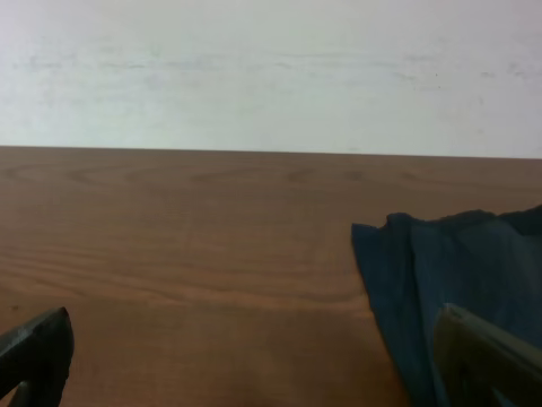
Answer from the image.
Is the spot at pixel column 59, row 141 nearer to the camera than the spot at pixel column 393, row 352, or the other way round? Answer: spot at pixel column 393, row 352
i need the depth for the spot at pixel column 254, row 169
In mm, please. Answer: 560
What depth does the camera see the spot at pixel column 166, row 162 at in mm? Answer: 577
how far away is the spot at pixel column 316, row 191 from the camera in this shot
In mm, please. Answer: 500
